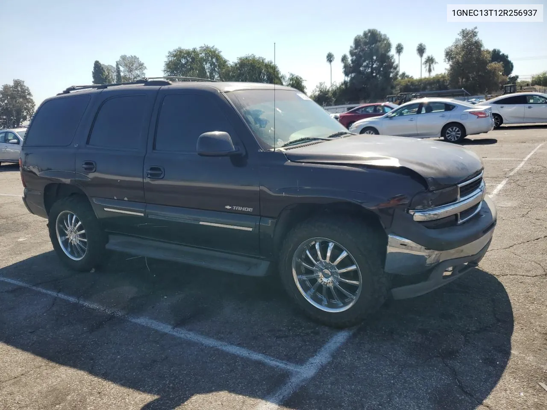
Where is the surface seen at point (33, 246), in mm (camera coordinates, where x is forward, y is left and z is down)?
(6414, 3456, 601)

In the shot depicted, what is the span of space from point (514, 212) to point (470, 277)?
2.69 metres

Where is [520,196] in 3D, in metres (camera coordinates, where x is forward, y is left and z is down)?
(7.23, -4.01, -0.14)

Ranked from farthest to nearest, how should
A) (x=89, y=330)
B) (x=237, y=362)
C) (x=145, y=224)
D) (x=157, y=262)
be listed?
1. (x=157, y=262)
2. (x=145, y=224)
3. (x=89, y=330)
4. (x=237, y=362)

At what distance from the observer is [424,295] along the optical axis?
405cm

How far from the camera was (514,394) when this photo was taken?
265cm

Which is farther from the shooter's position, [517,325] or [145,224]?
[145,224]

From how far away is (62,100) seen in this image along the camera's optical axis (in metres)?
5.36

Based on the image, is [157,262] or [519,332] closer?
[519,332]

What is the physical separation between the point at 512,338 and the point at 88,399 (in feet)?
9.76

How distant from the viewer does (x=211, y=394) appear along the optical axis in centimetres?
285

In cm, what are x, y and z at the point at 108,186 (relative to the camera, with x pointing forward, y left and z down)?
(469, 174, -19)

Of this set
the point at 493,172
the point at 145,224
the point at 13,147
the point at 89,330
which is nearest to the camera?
the point at 89,330

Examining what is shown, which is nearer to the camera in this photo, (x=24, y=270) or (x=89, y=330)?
(x=89, y=330)

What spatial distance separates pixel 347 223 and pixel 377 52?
74970mm

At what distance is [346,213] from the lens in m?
3.49

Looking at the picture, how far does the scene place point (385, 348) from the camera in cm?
325

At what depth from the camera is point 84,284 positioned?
4.87m

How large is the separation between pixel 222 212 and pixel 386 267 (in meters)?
1.51

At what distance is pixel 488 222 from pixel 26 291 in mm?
4592

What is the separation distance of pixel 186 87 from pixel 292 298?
225 cm

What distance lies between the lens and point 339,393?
2.77m

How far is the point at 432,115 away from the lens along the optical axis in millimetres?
14719
